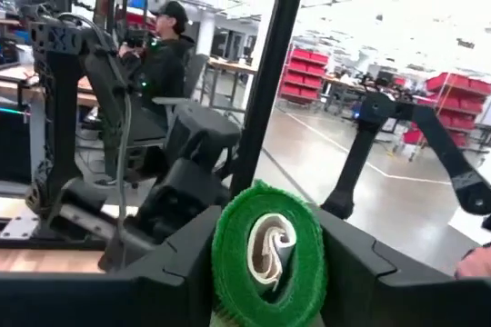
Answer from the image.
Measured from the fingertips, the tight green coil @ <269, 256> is 2.7 centimeters away.
